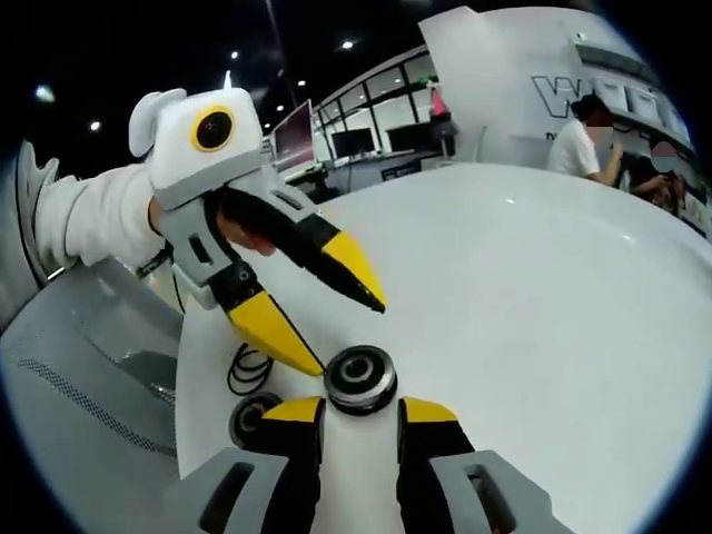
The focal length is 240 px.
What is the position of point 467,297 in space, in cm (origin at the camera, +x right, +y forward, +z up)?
(9.3, 18.6, -1.3)

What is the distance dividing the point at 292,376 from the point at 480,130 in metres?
2.488

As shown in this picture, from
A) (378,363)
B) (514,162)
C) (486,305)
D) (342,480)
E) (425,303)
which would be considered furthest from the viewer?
(514,162)

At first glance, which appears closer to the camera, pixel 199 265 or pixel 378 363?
pixel 199 265

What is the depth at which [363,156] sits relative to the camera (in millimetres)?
2467

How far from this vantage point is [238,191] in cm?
13.1

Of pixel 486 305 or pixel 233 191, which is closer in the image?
pixel 233 191

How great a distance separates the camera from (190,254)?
10.5 centimetres

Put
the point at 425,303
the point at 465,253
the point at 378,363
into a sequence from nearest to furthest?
the point at 378,363 < the point at 425,303 < the point at 465,253

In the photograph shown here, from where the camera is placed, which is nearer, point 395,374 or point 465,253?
point 395,374

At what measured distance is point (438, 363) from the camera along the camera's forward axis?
14.0 cm

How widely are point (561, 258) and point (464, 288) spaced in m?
0.137

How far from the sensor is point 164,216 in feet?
0.338

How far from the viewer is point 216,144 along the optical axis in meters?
0.097

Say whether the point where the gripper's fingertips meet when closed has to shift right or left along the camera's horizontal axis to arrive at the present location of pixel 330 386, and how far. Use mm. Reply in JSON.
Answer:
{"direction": "left", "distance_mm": 20}

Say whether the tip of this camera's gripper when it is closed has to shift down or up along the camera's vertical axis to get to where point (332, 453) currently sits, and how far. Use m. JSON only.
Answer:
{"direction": "down", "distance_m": 0.031}

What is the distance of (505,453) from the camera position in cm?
7.7

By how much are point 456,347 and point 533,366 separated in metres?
0.057

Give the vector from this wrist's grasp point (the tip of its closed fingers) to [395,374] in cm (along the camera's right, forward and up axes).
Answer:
(1.8, 0.6, 0.8)

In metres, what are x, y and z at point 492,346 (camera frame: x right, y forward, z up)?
(0.091, 0.138, -0.043)

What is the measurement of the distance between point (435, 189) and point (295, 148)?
52.5 centimetres

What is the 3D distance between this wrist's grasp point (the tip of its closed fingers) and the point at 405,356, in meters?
0.040

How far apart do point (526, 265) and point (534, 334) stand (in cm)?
10.0

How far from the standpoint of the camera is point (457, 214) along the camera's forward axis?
359mm

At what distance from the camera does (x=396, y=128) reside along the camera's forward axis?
2.812 meters

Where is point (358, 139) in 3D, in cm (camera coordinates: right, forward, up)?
(0.2, 238.2, 166.9)

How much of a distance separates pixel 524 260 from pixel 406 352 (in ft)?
0.555
